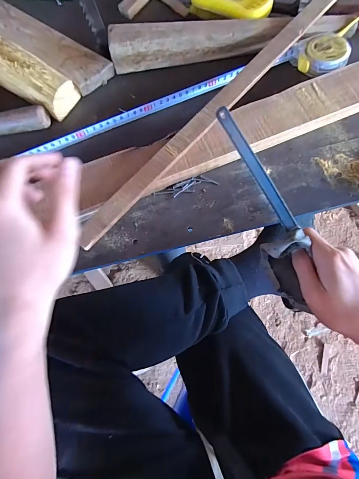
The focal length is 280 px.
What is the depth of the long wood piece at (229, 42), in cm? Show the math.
Endpoints: (107, 30), (349, 20)
Physical size: about 35.1 cm
Apparent size = sqrt((349 - 107)^2 + (30 - 20)^2) = 242 px
Depth = focal length * physical size / apparent size = 280 * 35.1 / 242 = 40.6 cm
